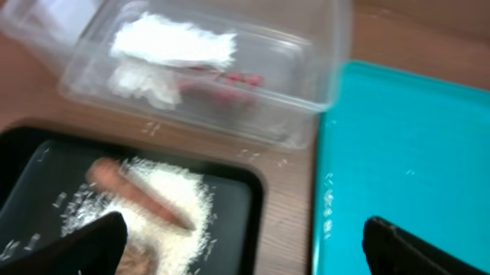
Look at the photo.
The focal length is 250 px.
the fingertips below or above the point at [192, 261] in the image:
above
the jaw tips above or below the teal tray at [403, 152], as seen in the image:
below
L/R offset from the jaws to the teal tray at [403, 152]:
right by 211 millimetres
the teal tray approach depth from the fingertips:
221 millimetres
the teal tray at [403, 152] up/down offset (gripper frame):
down by 92 millimetres
